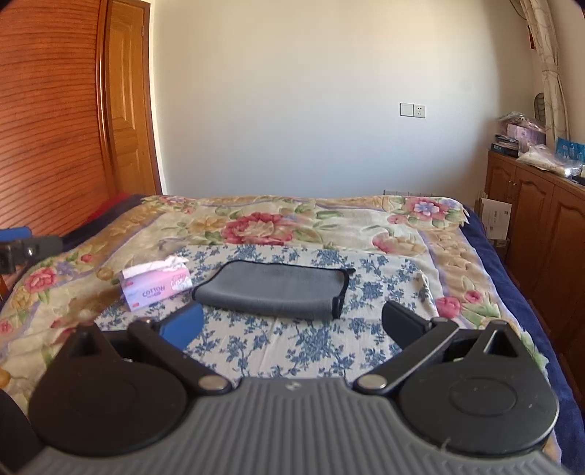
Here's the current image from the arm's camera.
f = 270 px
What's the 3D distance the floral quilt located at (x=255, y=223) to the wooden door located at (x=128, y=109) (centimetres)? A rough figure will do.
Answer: about 150 cm
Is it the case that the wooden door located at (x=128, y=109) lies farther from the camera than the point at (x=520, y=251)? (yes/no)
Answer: yes
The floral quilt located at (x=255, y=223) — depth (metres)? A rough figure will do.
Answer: about 0.96 m
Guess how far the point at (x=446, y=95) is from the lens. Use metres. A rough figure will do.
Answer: about 1.36 m
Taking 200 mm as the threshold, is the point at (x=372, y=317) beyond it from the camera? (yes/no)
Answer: yes
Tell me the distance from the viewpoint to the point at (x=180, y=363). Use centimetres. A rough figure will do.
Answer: about 6 cm
